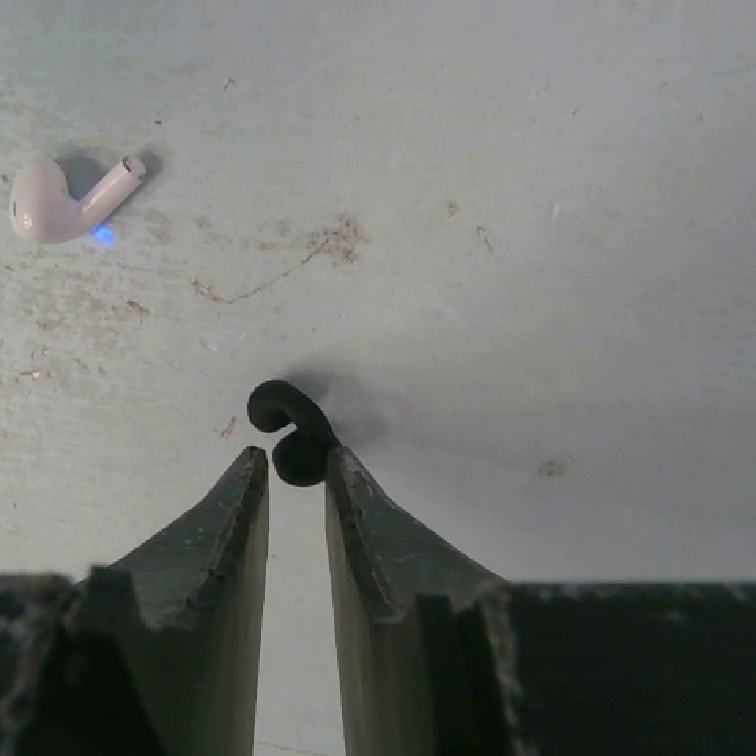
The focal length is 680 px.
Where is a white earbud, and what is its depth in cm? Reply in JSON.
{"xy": [52, 216], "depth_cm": 14.6}
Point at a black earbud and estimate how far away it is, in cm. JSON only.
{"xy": [279, 405], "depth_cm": 15.6}
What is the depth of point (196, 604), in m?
0.068
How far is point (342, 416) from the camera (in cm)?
16.2
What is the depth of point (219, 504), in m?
0.107
